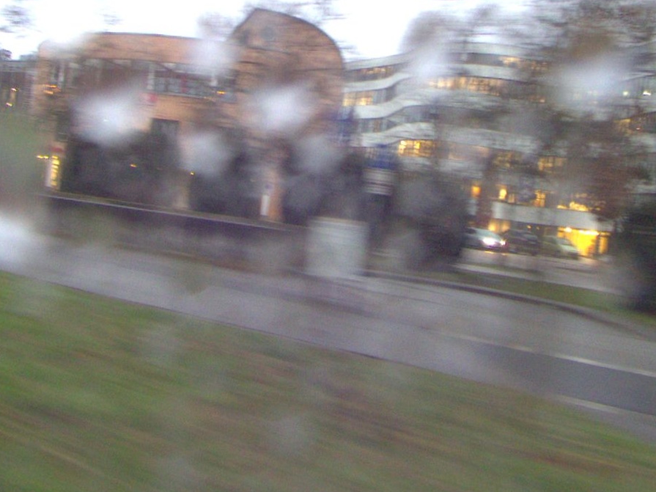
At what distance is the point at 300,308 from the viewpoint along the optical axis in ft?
33.6

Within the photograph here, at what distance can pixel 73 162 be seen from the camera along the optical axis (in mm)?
24269

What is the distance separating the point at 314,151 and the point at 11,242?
33.4ft

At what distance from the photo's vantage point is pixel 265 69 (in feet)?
67.6

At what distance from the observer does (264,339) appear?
749 centimetres

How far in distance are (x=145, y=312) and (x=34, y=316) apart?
1255 millimetres

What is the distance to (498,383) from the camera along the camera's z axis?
7.16 meters

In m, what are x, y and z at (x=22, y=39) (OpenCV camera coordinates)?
(-9.74, -6.34, 22.45)

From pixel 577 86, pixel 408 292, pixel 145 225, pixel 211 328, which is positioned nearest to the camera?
pixel 577 86

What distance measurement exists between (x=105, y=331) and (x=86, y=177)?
783 inches

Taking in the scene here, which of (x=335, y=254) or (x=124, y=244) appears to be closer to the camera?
(x=335, y=254)

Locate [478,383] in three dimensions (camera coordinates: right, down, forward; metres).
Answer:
(1.42, 1.24, 6.94)

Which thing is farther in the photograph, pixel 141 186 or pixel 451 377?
pixel 141 186

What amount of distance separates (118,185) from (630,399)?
20.5 metres

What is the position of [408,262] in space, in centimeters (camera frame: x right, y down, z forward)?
(194, 38, 1774)

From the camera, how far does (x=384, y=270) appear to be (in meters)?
17.4

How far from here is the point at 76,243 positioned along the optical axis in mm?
15034

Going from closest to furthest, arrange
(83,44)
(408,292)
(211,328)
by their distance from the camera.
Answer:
(211,328)
(408,292)
(83,44)

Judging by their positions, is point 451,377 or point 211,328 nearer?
point 451,377

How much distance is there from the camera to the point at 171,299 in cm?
955

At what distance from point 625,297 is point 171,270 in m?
8.58

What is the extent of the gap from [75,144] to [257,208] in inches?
325

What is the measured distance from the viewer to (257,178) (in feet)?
70.6
